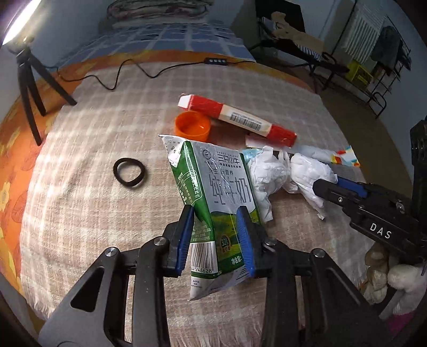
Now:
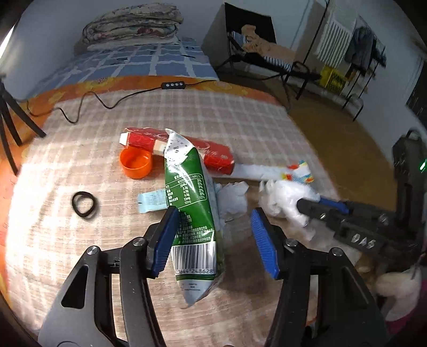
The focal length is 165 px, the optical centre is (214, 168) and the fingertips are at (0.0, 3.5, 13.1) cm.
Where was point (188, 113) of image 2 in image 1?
[236, 89]
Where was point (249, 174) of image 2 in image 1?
[303, 151]
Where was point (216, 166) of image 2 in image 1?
[282, 140]
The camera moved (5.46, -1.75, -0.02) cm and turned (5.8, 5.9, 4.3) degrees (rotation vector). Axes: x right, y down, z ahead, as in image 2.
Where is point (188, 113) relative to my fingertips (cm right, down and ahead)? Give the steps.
Same point in image 1: (236, 89)
Lens distortion: too large to triangulate
Estimated depth ≈ 32.3 cm
Right of the camera ≈ -5.2 cm
Down from the camera ≈ -11.3 cm
From the fingertips = (right, down, depth) - fingertips = (-5.2, -11.3, 32.3) - (0.0, 3.5, 13.1) = (-5.2, -14.8, 19.2) cm
Between the fingers? no
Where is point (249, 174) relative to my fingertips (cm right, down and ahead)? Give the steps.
Same point in image 1: (303, 151)
Lens distortion: too large to triangulate
Estimated depth ≈ 24.6 cm
Right of the camera ≈ 5.4 cm
Down from the camera ≈ 0.9 cm
From the fingertips = (right, down, depth) - fingertips = (5.4, 0.9, 24.6) - (0.0, 3.5, 13.1) = (5.4, -2.6, 11.5) cm
Between the fingers? no
